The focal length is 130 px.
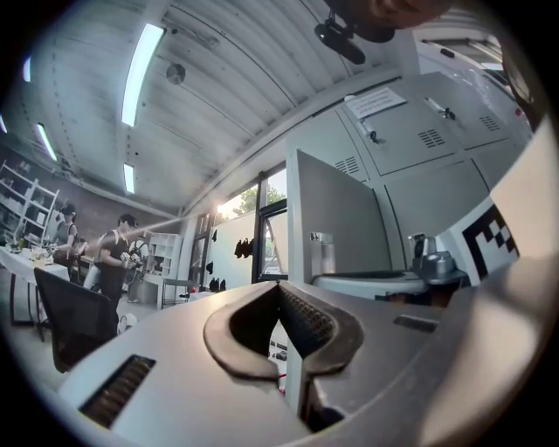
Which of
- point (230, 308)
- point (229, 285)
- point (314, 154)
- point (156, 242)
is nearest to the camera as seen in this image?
point (230, 308)

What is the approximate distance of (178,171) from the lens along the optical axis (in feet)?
7.231

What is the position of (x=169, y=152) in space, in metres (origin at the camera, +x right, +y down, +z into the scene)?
(-1.881, -1.168, 1.737)

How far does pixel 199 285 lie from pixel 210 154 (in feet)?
8.805

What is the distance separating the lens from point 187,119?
1291mm

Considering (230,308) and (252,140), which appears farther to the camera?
(252,140)

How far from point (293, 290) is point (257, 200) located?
5.933 feet

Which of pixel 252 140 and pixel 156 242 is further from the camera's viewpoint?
pixel 156 242

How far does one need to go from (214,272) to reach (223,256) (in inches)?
16.63

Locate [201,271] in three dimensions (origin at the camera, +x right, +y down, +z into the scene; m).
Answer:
(-1.707, 1.143, 2.582)

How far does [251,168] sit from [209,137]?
0.805m

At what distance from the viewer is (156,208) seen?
3.176 m

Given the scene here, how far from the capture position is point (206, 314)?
56mm

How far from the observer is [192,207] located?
325.1 centimetres

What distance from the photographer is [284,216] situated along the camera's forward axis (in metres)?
1.623

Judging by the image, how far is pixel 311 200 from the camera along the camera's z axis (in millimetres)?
184

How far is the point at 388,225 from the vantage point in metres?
0.261
